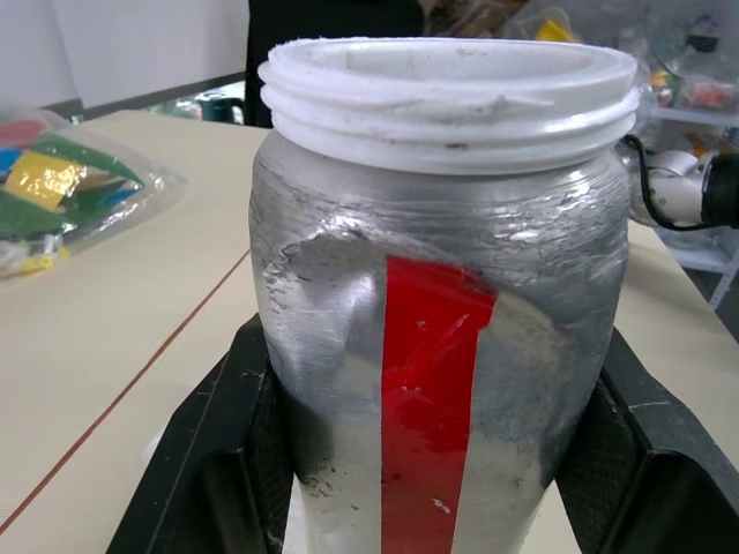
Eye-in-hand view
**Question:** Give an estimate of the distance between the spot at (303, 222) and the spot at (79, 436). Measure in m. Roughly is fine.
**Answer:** 0.23 meters.

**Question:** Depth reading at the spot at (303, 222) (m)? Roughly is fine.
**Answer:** 0.06 meters.

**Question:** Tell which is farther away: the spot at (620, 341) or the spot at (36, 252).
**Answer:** The spot at (36, 252).

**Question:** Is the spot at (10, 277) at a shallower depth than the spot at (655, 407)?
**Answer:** No.

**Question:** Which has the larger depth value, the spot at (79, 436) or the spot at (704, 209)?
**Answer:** The spot at (704, 209).

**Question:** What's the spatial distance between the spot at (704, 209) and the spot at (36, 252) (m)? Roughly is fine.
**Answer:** 0.50 meters.

